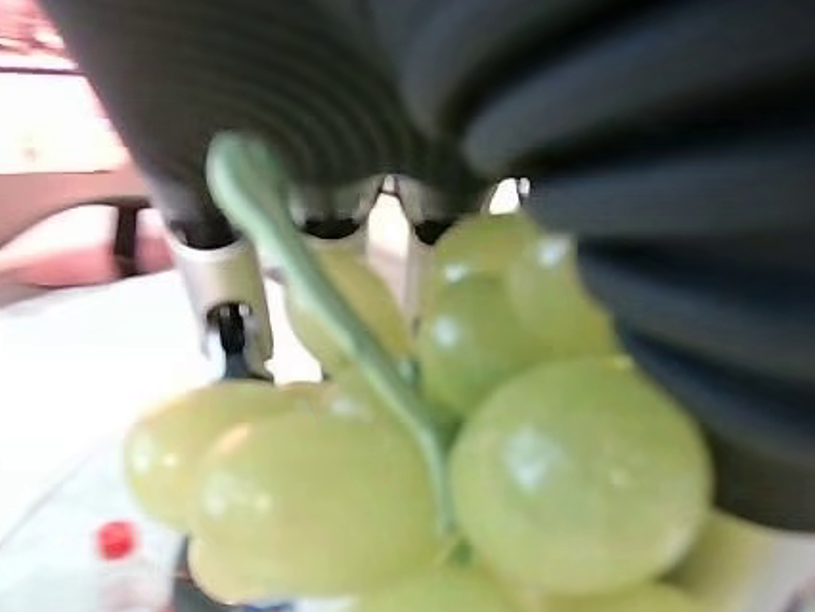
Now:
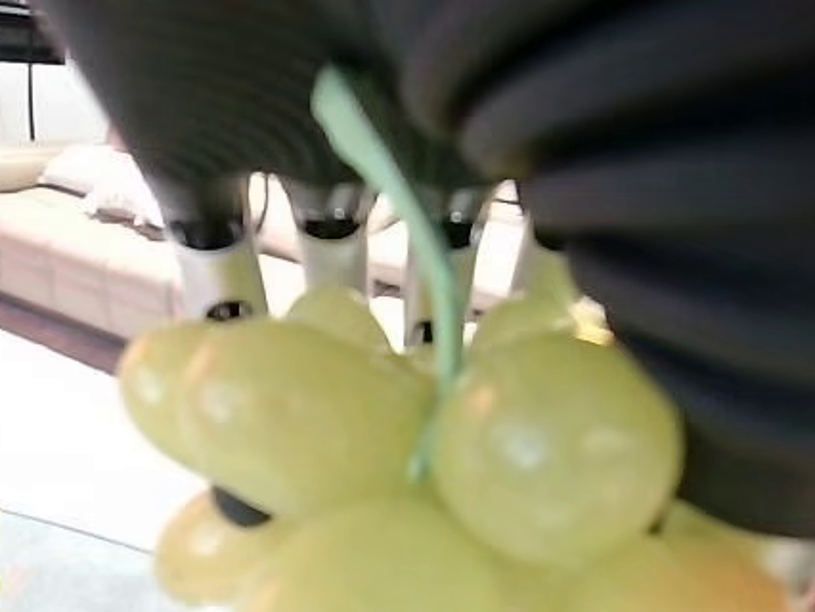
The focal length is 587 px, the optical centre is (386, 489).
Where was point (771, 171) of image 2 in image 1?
on the gripper
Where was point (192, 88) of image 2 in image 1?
on the gripper
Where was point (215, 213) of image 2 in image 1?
on the gripper
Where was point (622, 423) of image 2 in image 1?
moved
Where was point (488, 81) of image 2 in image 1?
on the gripper
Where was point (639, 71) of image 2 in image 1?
on the gripper
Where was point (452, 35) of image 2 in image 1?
on the gripper
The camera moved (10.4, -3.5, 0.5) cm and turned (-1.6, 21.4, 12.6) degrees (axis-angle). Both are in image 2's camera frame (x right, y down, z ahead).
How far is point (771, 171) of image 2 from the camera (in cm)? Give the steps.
In image 1: it moves with the camera, so can't triangulate
Depth by eye ≈ 4.3 cm
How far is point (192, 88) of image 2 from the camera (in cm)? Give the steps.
In image 1: it moves with the camera, so can't triangulate
Depth by eye ≈ 6.8 cm
